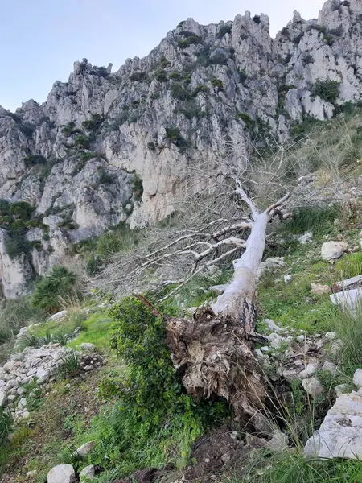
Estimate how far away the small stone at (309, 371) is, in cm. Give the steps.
Endpoints: (316, 363), (301, 379)
Actual size ≈ 16.8 cm
Apparent size = √((316 − 301)² + (379 − 363)²) = 22 px
Focal length ≈ 300 px
Depth = focal length × actual size ÷ apparent size = 300 × 16.8 ÷ 22 = 229.1 cm
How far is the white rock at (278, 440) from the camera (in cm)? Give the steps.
Endpoints: (267, 442), (288, 442)
Actual size ≈ 12.2 cm
Apparent size = 288 − 267 = 21 px
Depth = focal length × actual size ÷ apparent size = 300 × 12.2 ÷ 21 = 174.3 cm
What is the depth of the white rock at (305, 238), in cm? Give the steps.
Endpoints: (298, 238), (312, 238)
Actual size ≈ 29.6 cm
Apparent size = 312 − 298 = 14 px
Depth = focal length × actual size ÷ apparent size = 300 × 29.6 ÷ 14 = 634.3 cm
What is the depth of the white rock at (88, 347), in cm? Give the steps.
Endpoints: (80, 345), (95, 349)
Actual size ≈ 25.0 cm
Apparent size = √((95 − 80)² + (349 − 345)²) = 16 px
Depth = focal length × actual size ÷ apparent size = 300 × 25.0 ÷ 16 = 468.8 cm
